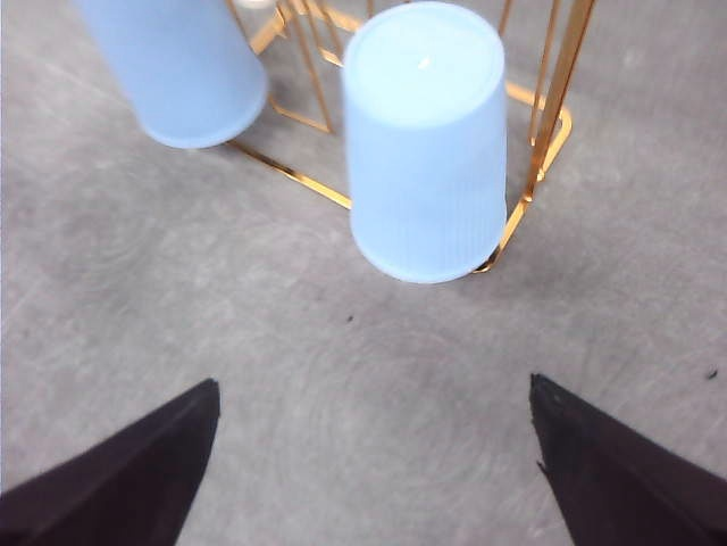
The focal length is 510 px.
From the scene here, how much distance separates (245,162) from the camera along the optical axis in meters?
0.352

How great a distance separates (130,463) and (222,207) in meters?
0.273

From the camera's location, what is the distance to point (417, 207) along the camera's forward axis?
21.0 cm

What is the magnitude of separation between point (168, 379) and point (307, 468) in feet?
0.321

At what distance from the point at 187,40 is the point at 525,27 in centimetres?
23.6

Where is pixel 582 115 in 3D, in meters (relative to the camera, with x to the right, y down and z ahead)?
(0.135, -0.101, 0.334)

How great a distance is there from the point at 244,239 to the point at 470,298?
5.80 inches

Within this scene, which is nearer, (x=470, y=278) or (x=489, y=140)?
(x=489, y=140)

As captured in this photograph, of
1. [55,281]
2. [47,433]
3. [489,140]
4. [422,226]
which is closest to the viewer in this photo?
[489,140]

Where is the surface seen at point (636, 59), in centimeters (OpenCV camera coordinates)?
(17.6, -14.1, 34.5)

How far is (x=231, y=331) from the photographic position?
30.7cm

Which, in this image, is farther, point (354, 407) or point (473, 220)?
point (354, 407)

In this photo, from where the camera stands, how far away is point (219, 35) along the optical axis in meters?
0.265

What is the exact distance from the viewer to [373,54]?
0.182m

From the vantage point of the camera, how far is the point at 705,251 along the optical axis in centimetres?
29.1

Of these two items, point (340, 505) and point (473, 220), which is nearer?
point (473, 220)

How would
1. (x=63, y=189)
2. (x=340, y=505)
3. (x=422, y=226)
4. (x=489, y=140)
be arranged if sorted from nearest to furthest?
1. (x=489, y=140)
2. (x=422, y=226)
3. (x=340, y=505)
4. (x=63, y=189)

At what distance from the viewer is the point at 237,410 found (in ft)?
0.948

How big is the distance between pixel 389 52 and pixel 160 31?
0.129m

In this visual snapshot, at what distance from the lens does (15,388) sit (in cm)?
31.0

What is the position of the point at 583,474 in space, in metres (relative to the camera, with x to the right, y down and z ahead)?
(0.040, 0.039, 0.098)

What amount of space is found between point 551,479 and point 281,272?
231 mm

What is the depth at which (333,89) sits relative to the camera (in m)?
0.366
